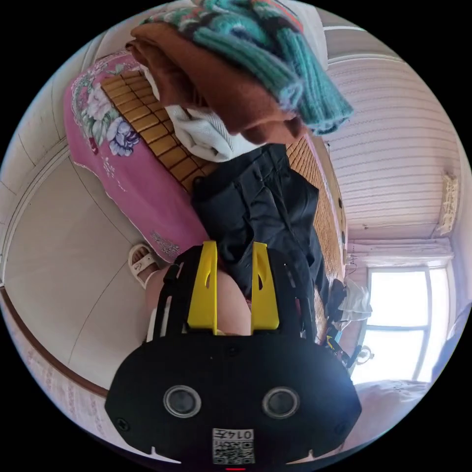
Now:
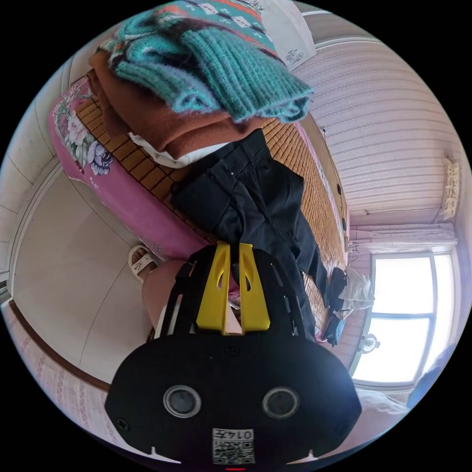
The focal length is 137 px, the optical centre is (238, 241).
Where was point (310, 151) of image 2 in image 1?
[317, 164]
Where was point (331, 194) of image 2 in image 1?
[334, 207]
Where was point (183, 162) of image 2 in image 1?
[225, 155]
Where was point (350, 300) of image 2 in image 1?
[349, 311]
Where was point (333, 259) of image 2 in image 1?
[333, 270]
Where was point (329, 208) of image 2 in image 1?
[332, 220]
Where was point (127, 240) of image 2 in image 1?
[129, 238]
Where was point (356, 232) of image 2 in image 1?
[353, 246]
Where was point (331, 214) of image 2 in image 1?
[333, 227]
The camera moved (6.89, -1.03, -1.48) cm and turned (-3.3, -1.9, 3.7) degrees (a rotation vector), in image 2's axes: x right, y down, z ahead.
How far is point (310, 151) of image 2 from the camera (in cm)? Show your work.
Match in image 1: (317, 164)
Lens distortion: too large to triangulate
Depth ≈ 88.5 cm
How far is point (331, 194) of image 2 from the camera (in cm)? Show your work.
Match in image 1: (334, 207)
Lens distortion: too large to triangulate
Depth ≈ 121.1 cm
